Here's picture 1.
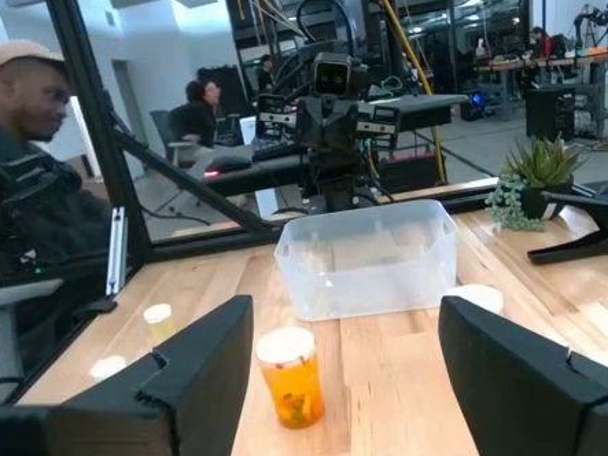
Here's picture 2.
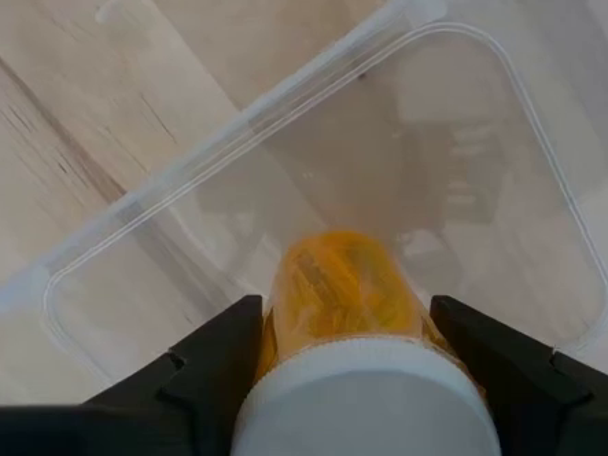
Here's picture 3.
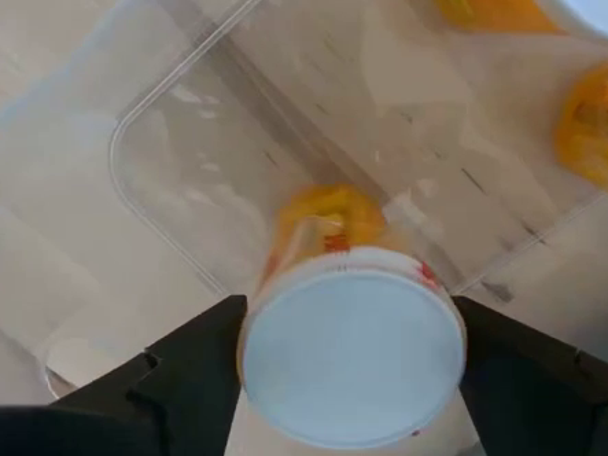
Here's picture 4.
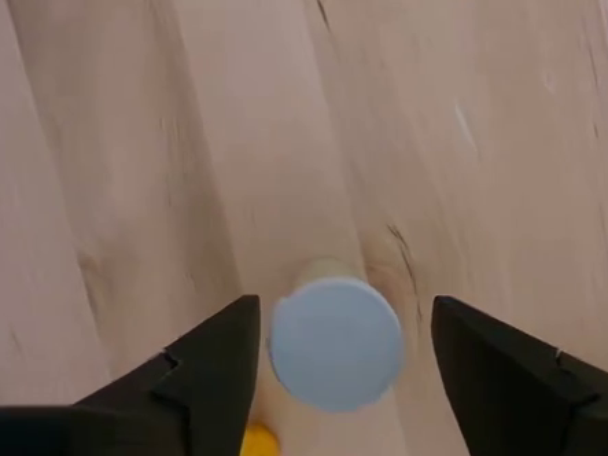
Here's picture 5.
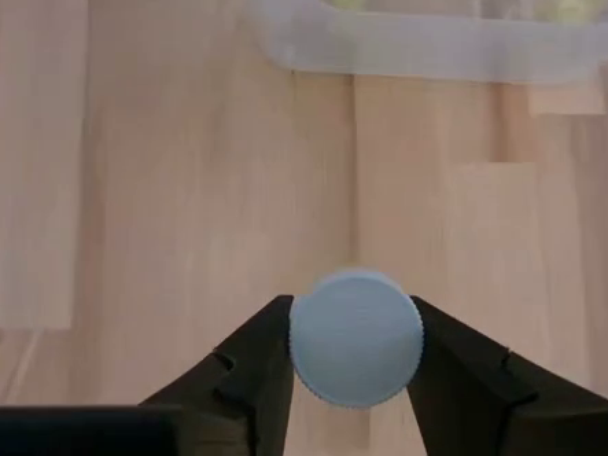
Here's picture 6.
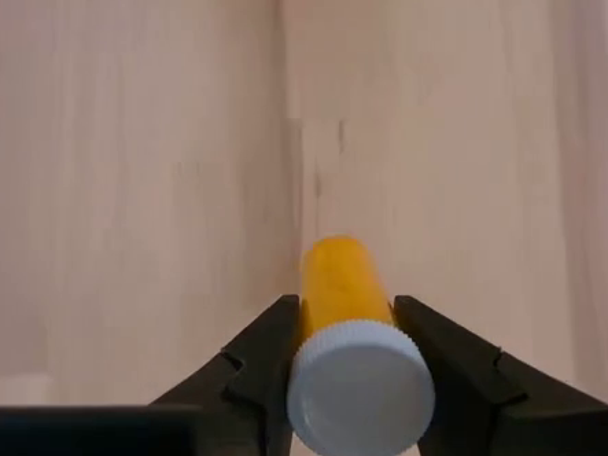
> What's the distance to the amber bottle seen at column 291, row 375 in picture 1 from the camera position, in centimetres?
32.5 cm.
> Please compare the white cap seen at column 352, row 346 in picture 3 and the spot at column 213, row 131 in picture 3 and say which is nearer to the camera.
The white cap seen at column 352, row 346 in picture 3.
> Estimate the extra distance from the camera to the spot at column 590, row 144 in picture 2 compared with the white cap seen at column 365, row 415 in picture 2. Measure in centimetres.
5.9 cm.
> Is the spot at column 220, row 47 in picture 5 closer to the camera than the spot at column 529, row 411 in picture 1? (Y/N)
N.
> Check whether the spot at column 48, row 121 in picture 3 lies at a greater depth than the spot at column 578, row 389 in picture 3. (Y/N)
Y.
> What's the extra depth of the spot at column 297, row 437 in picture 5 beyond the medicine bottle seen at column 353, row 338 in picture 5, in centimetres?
12.0 cm.
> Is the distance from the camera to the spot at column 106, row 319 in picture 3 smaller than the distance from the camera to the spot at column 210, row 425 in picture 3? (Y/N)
N.
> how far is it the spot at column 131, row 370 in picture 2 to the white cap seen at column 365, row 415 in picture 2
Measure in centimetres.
12.7 cm.
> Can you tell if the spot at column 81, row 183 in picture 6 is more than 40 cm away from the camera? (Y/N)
N.
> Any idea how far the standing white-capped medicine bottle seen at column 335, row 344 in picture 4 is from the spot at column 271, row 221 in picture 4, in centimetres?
6.6 cm.
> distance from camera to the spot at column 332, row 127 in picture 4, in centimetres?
14.3 cm.
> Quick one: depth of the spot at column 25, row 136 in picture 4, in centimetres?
14.4 cm.
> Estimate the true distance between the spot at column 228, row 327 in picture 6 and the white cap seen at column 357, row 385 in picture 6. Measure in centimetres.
9.9 cm.
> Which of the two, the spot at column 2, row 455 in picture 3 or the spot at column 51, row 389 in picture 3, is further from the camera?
The spot at column 51, row 389 in picture 3.
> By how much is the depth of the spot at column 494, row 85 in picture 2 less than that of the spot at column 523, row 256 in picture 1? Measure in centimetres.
42.6 cm.
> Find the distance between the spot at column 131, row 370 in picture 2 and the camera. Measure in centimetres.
16.8 cm.
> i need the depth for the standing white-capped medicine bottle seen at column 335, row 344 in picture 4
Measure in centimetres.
8.5 cm.
